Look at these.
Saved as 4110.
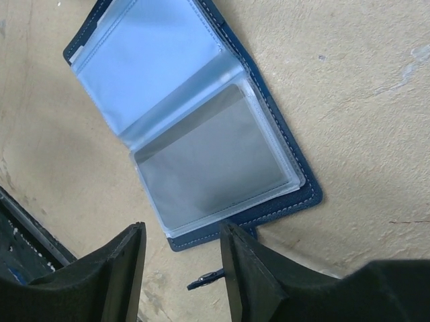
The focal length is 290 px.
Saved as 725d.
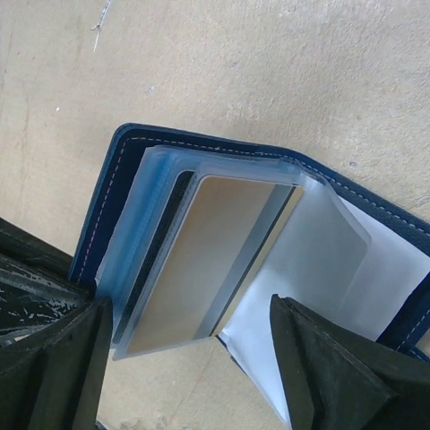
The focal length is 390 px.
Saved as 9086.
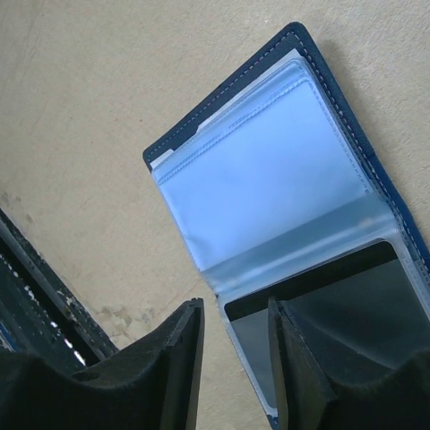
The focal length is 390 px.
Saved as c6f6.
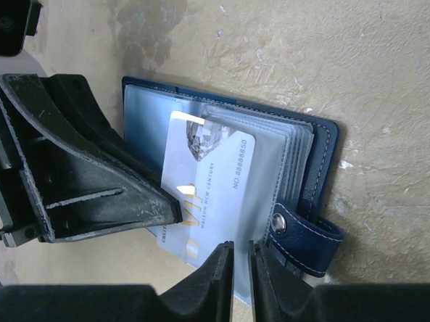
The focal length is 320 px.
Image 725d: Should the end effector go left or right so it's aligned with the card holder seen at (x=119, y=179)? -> Left
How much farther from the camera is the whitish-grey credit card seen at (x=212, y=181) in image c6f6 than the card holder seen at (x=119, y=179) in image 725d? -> 3.9 cm
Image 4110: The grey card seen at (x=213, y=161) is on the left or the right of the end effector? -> Right
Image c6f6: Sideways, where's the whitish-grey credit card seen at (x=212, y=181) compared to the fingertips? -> 1.5 cm to the left
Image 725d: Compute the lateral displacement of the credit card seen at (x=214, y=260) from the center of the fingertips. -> 0.9 cm to the right
